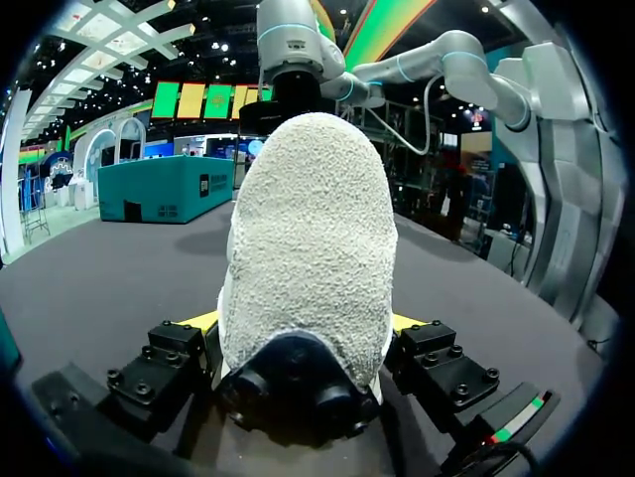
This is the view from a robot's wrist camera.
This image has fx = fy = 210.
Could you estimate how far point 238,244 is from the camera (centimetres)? 6.9
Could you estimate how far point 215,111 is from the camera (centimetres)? 401.8
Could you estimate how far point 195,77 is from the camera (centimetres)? 353.8
